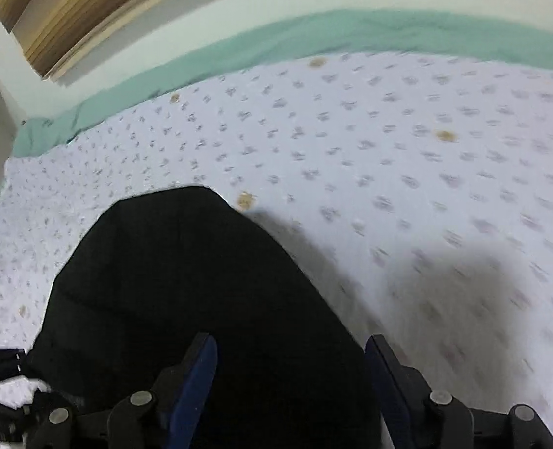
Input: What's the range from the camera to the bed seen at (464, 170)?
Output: Around 24.0 centimetres.
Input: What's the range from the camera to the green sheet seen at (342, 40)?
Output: Around 38.2 centimetres.
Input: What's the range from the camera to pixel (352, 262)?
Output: Around 23.6 centimetres.
